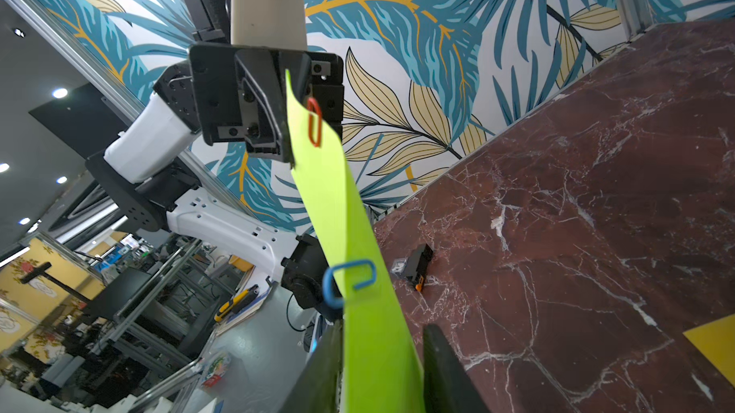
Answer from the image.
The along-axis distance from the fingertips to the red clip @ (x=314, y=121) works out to 4.1 cm.
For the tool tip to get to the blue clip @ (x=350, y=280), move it 0.9 cm left, 3.0 cm up and 0.4 cm back.
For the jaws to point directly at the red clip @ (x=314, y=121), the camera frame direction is up.
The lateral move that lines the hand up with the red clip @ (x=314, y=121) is 2.6 cm left.
